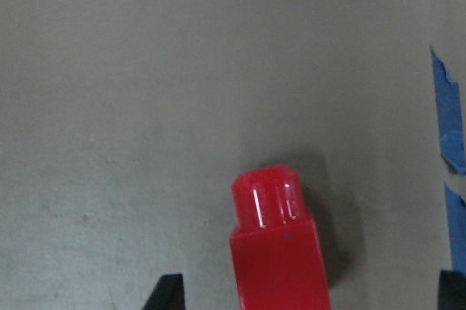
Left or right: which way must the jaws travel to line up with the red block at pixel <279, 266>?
Left
